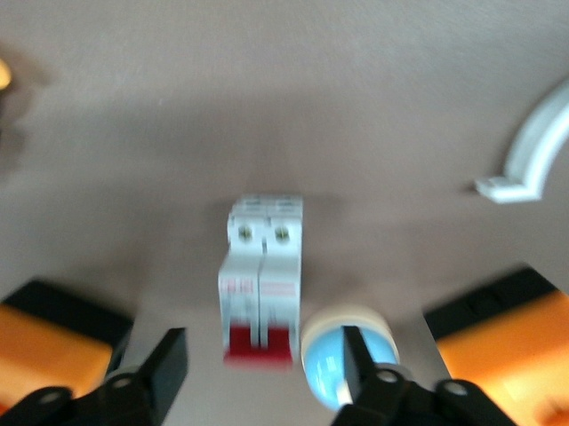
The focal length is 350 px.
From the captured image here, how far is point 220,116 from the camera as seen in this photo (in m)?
0.187

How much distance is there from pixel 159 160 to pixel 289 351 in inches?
5.02

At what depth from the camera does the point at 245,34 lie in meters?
0.171

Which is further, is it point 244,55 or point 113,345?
point 113,345

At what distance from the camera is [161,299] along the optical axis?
9.25 inches

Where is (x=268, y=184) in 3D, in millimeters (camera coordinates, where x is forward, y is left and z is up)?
(200, 10, 18)

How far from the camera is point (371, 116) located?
182 mm

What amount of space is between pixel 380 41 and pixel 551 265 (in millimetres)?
168

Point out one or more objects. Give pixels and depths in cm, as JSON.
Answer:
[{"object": "blue-white dome", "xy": [325, 360], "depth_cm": 20.5}, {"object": "breaker", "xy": [260, 283], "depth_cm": 15.0}]

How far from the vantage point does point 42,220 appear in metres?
0.219

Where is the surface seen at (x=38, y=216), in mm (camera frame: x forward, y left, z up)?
(218, 158, -2)

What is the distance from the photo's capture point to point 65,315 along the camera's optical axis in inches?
8.66

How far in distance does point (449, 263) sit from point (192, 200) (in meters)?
0.161

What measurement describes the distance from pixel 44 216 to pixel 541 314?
0.293m

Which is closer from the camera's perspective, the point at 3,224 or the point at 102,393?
the point at 102,393

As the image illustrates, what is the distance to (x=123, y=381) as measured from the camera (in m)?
0.109

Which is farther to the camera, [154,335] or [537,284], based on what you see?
[154,335]

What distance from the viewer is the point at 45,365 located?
0.616 ft
